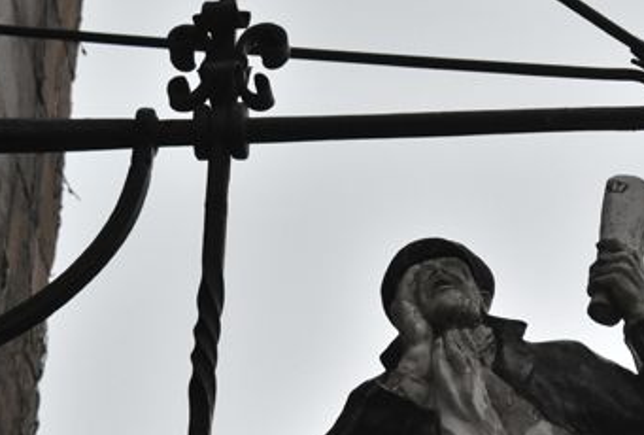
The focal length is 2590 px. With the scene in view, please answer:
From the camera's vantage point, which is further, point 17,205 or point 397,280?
point 17,205

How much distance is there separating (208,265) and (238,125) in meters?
0.25

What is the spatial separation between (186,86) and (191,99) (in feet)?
0.13

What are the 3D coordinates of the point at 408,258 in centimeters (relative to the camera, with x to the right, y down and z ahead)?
(15, 7, 438)

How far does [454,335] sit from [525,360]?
4.8 inches

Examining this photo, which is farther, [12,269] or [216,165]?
[12,269]

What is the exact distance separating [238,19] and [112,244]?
0.55 m

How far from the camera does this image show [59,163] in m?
6.82

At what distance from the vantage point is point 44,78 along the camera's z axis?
6665 mm

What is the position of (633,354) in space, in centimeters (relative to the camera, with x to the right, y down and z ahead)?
(49, 22, 412)

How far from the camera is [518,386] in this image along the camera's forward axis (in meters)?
4.15

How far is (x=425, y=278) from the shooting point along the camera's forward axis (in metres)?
4.31

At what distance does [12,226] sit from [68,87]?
69cm

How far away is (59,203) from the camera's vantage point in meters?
6.80

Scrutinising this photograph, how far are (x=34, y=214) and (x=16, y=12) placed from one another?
53cm

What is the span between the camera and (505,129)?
13.8 ft

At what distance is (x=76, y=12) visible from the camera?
277 inches

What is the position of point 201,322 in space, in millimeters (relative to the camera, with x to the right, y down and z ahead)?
(-188, 163, 4040)

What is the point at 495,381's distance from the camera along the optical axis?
414 cm

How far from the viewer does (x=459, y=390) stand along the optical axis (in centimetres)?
409
